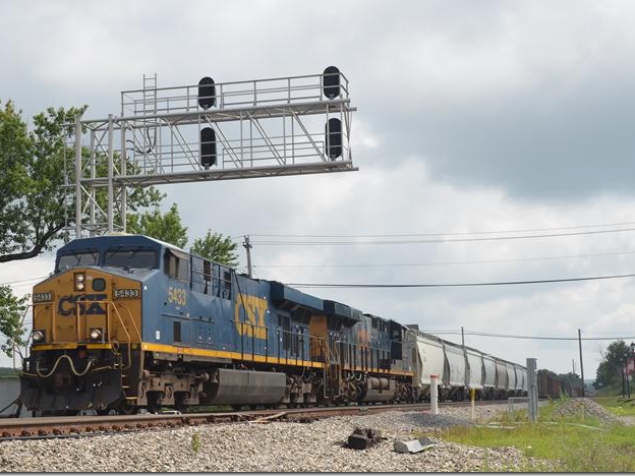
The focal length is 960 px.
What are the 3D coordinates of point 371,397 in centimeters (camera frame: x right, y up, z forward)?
(200, -584, 3534)

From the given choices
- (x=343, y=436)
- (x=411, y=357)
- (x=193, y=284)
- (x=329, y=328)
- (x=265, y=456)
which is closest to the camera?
(x=265, y=456)

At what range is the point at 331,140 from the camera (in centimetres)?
2637

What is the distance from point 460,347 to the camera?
54428mm

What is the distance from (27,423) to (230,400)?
925 cm

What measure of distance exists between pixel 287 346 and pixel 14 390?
82.7ft

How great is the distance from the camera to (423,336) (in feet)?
151

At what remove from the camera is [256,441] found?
1498cm

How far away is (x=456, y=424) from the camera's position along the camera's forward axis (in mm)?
21513

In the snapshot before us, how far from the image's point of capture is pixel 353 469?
12.3 m

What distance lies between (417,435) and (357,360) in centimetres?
1658

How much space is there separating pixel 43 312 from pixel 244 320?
6351mm

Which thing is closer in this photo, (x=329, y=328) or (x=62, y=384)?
(x=62, y=384)

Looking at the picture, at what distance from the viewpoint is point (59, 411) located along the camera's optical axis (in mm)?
18838

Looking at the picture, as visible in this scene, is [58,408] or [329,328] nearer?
[58,408]

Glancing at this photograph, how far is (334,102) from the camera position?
26.6 metres

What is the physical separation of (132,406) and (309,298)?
11.6m

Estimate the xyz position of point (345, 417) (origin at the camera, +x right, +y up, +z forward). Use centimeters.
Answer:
(64, -408, 2190)

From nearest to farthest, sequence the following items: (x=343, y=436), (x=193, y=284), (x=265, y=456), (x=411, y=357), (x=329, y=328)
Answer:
(x=265, y=456)
(x=343, y=436)
(x=193, y=284)
(x=329, y=328)
(x=411, y=357)

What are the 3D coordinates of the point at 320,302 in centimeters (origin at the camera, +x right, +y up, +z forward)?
(8, -209, 3113)

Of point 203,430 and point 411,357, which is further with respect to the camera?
point 411,357

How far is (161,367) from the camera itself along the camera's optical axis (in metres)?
19.9

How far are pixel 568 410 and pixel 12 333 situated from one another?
58.3 feet
